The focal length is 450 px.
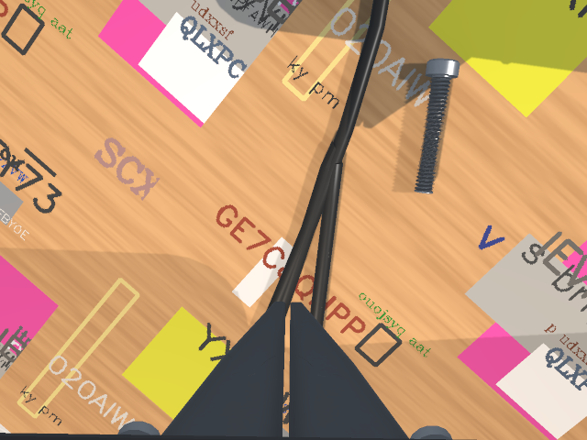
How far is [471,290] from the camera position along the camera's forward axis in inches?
5.78

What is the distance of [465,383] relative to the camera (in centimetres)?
15.3

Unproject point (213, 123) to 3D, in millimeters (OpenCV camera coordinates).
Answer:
(-26, -32, 147)

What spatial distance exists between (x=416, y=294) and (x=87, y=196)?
119mm

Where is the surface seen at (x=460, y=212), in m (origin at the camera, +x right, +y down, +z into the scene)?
(0.053, -0.002, 0.143)

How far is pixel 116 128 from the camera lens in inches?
5.96

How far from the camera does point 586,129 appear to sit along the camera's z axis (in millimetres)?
134

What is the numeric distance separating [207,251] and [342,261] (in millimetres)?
47

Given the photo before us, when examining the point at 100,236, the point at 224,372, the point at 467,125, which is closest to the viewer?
the point at 224,372

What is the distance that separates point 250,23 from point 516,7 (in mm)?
79

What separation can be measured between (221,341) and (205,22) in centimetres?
10.8

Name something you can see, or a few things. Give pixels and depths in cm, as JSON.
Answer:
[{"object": "bolt", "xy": [434, 117], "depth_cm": 13.2}]

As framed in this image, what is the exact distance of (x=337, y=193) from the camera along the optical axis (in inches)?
5.61

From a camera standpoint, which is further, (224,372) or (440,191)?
(440,191)

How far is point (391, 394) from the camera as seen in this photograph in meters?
0.157

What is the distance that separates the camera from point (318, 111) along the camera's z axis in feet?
0.468

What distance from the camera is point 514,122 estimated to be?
136 mm
